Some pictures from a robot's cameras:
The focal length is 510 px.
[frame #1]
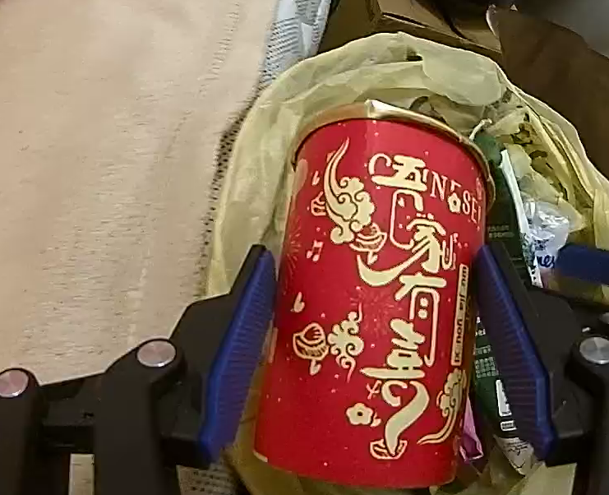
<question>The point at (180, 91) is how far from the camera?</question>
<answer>19.6 centimeters</answer>
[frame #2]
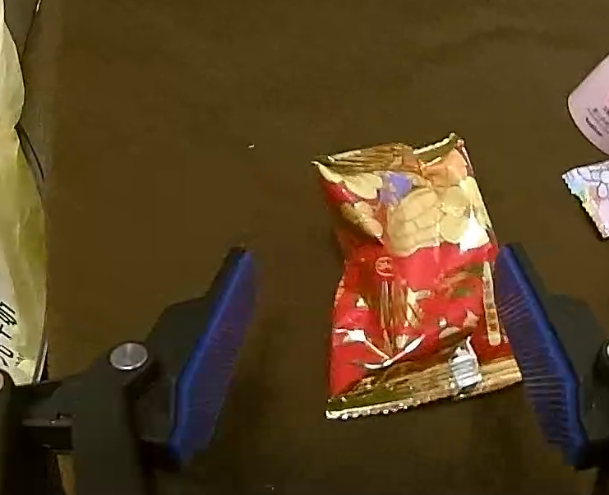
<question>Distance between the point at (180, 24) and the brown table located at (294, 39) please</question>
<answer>5.3 centimeters</answer>
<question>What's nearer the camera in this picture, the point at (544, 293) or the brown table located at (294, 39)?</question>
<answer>The point at (544, 293)</answer>
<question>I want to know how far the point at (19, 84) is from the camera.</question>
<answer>16.8 centimeters</answer>
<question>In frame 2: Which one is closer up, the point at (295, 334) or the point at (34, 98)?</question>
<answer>The point at (295, 334)</answer>
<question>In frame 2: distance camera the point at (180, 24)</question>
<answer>20.0 centimeters</answer>
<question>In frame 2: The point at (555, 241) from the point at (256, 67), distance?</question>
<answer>14.8 centimeters</answer>
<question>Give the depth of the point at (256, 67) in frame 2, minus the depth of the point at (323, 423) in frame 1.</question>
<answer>9.8 centimeters</answer>
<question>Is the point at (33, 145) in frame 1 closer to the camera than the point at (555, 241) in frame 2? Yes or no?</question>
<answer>Yes</answer>
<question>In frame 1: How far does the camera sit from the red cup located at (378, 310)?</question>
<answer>10.2 centimeters</answer>
